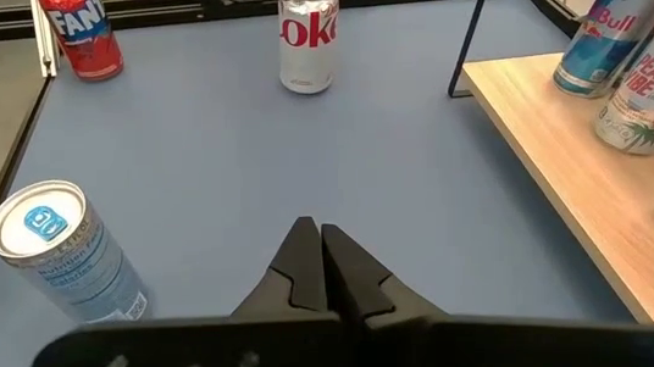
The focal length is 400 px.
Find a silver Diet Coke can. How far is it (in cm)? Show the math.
Location: (310, 9)
Edge pixels: (281, 34), (336, 34)
Apparent size = 336 − 281 = 55 px
Actual size ≈ 6.1 cm
Distance from the camera = focal length × actual size ÷ apparent size = 400 × 6.1 ÷ 55 = 44.4 cm
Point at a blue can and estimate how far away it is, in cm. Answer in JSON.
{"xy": [622, 14], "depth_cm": 34.3}
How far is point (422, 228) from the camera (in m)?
0.36
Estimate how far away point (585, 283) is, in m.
0.32
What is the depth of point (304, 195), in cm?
39.0
